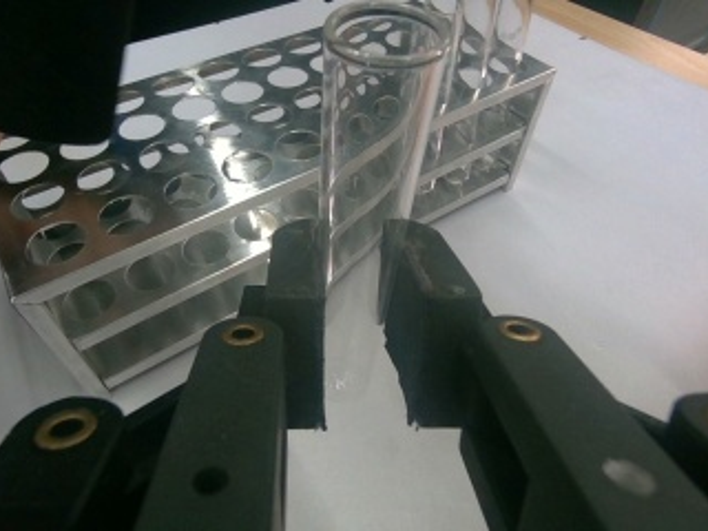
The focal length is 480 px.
(1) What distance is there between the surface at (436, 160) and the metal rack seen at (215, 167)?
Solution: 10.8 centimetres
(2) what is distance of the metal rack seen at (215, 167) to the camera
Solution: 17.5 centimetres
(3) How far from the camera would you say the surface at (503, 505) is?
Solution: 6.8 centimetres
(4) Okay, the surface at (184, 209) versus the surface at (549, 204): which one's closer to the camera?
Solution: the surface at (184, 209)
(5) Determine whether the surface at (689, 259) is located at a distance greater than 21 centimetres from the camera.
Solution: yes
(6) Between the surface at (255, 164) and the surface at (540, 242), which is at greater depth?
Solution: the surface at (540, 242)
(7) The surface at (184, 209) is how far from the surface at (689, 259)?
Solution: 24.8 centimetres
(8) Estimate the distance from the camera to the surface at (436, 160).
Solution: 23.3 centimetres
